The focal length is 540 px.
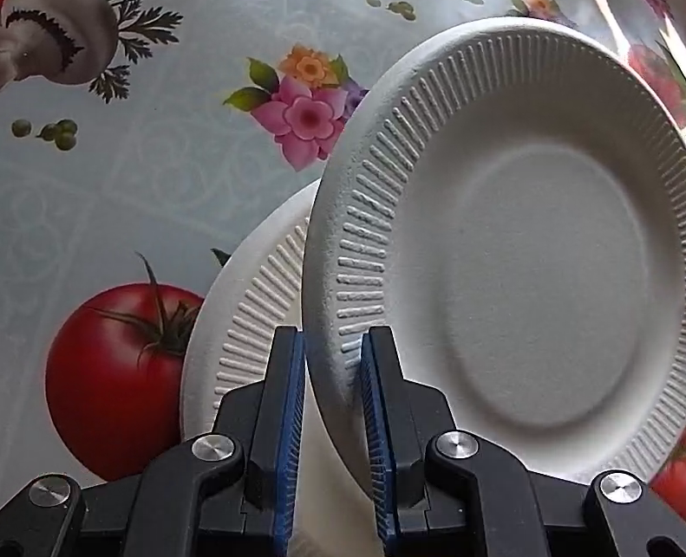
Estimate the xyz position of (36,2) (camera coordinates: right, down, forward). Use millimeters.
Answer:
(-123, -107, 166)

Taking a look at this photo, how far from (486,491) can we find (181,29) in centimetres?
19.5

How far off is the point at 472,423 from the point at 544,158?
89 millimetres

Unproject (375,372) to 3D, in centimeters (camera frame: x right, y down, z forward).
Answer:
(0.7, 1.9, 10.9)

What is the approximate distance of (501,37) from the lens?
0.147m

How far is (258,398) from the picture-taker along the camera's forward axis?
10.0 cm

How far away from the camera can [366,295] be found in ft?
0.447

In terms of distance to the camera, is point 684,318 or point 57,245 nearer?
point 57,245

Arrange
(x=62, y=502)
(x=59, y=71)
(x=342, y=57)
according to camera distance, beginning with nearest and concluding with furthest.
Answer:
1. (x=62, y=502)
2. (x=59, y=71)
3. (x=342, y=57)

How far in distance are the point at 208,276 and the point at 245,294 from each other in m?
0.033

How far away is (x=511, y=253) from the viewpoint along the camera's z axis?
160mm

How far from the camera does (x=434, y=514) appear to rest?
0.245 ft

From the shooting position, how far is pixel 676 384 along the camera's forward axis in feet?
0.568

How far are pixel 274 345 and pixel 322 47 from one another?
0.480ft

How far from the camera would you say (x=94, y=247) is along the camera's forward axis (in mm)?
161

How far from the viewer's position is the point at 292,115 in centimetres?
19.8

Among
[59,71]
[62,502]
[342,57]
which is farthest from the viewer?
[342,57]

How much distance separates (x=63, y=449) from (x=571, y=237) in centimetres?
17.7

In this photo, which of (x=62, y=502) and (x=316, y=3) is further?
(x=316, y=3)

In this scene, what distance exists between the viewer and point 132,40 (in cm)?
18.1

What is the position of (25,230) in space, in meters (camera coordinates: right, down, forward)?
(-0.105, -0.013, 0.153)

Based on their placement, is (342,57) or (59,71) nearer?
(59,71)

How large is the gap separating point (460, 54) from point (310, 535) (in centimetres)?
14.9
